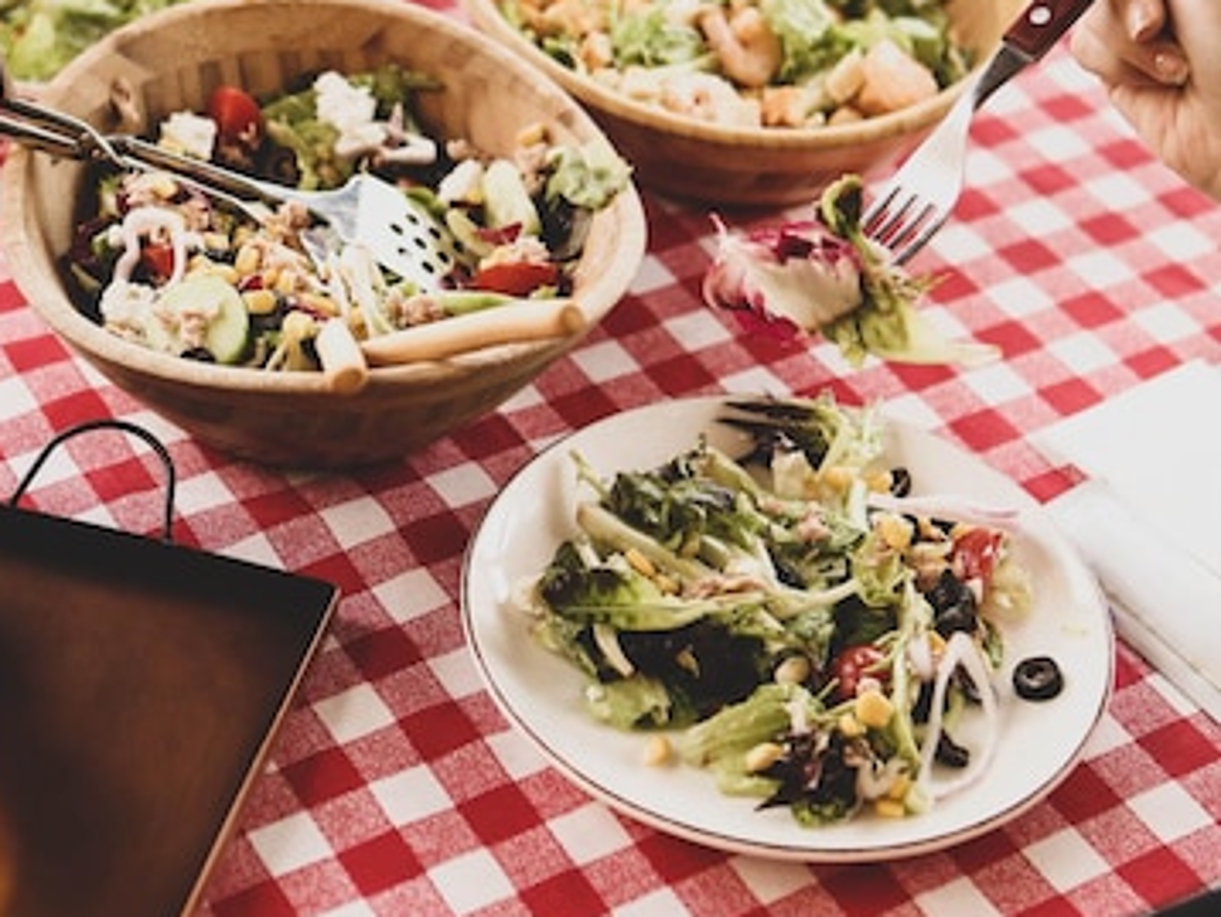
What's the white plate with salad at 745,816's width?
21.6 centimetres
